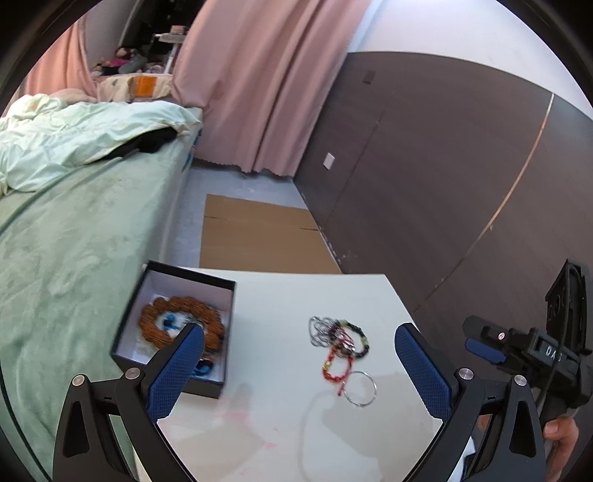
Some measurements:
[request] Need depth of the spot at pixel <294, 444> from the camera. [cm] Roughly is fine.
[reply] That's 17 centimetres.
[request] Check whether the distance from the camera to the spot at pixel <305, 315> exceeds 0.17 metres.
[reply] yes
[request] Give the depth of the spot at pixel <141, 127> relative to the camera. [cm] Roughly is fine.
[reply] Its depth is about 46 centimetres.
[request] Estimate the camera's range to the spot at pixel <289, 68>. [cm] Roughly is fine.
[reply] Its depth is about 108 centimetres.
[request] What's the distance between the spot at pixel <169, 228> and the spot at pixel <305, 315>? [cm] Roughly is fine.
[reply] I'd say 51 centimetres.
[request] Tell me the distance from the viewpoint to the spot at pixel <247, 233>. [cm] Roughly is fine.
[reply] The depth is 111 centimetres.
